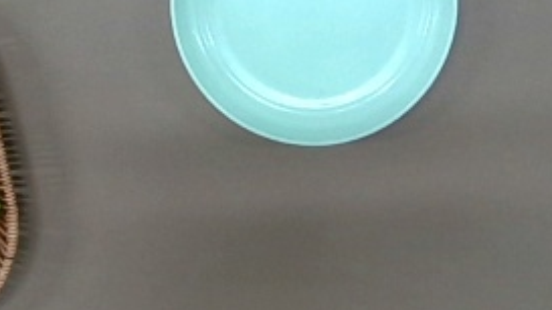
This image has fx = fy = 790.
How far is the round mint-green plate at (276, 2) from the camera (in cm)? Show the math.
True span ≈ 19.6 cm
Edge pixels: (170, 2), (455, 2)
Apparent span = 455 − 170 = 285 px
Depth = focal length × true span ÷ apparent span = 790 × 19.6 ÷ 285 = 54.3 cm
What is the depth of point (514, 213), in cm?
56.7
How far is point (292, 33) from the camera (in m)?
0.561
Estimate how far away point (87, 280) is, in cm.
61.1
